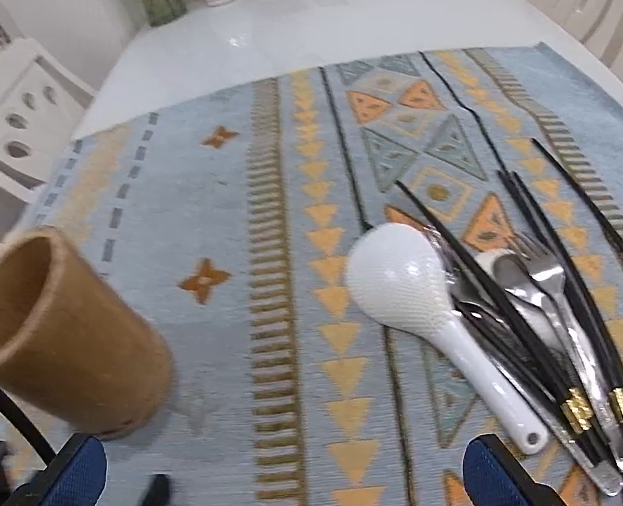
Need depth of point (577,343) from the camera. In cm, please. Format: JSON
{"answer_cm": 22.2}

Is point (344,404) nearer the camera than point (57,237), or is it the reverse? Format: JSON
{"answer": "point (57,237)"}

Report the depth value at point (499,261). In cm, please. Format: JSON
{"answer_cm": 27.1}

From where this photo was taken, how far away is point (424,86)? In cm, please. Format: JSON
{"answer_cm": 44.0}

